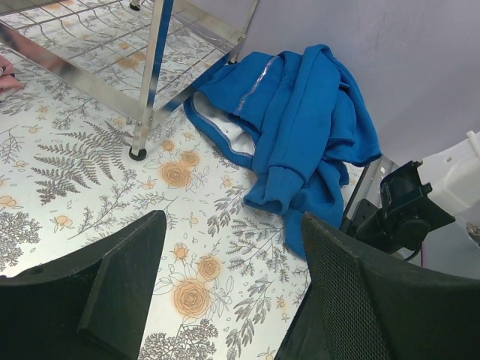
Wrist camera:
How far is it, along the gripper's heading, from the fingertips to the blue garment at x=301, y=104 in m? 0.333 meters forward.
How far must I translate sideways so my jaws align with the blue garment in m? Should be 0.111 meters right.
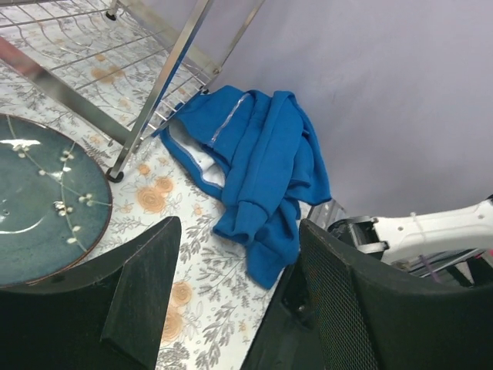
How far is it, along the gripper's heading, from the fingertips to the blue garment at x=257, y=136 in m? 0.363 meters forward.
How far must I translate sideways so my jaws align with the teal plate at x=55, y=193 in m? Should be 0.215 meters left.
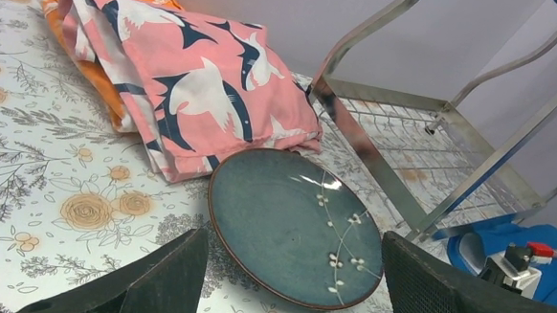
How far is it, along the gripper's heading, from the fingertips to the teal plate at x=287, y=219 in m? 0.165 meters forward.
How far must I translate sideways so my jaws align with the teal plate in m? Should be 0.009 meters left.
